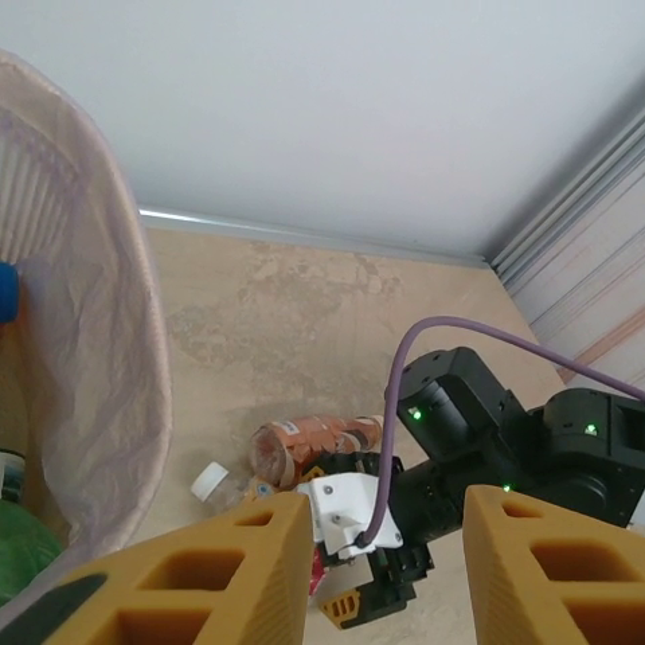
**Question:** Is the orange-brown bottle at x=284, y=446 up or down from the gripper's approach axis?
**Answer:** Down.

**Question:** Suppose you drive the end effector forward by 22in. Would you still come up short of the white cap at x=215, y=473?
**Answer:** No.

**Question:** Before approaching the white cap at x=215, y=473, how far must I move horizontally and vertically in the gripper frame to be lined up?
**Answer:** 5.9in left; 10.2in down.

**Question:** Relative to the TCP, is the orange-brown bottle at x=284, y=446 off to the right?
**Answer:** No.

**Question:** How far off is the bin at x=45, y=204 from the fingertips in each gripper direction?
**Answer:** 6.1in left; 0.6in up; 6.6in forward.

